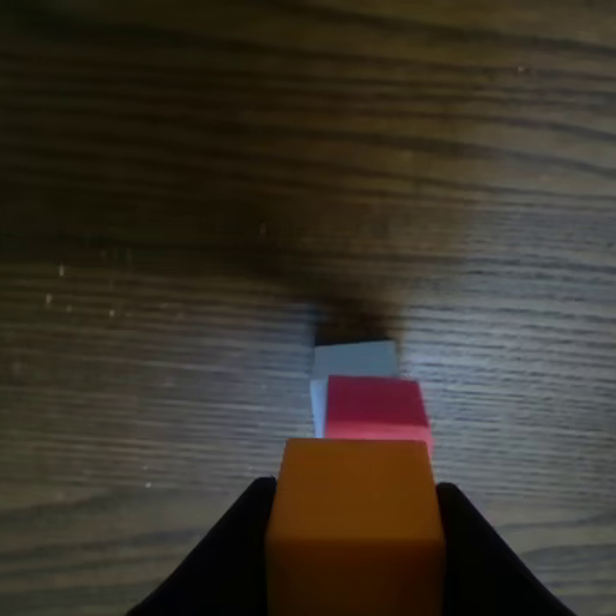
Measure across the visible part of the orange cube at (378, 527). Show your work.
Real span: about 2.4 cm
Edge pixels: (269, 527), (440, 527)
Span in the image = 440 - 269 = 171 px
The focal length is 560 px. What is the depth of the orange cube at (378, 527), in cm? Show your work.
Distance = focal length * real span / span in the image = 560 * 2.4 / 171 = 7.9 cm
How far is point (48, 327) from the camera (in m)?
0.179
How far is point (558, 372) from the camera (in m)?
0.185
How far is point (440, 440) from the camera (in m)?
0.192
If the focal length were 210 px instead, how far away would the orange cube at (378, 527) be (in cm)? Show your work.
Distance = focal length * real span / span in the image = 210 * 2.4 / 171 = 2.9 cm
